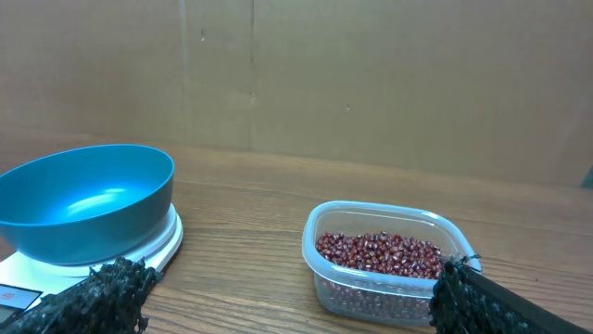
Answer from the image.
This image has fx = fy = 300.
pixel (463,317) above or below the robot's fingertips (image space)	below
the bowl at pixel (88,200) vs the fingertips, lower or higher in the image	higher
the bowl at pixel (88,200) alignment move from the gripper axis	left by 0.26 meters, then down by 0.12 meters
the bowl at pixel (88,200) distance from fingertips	0.37 meters
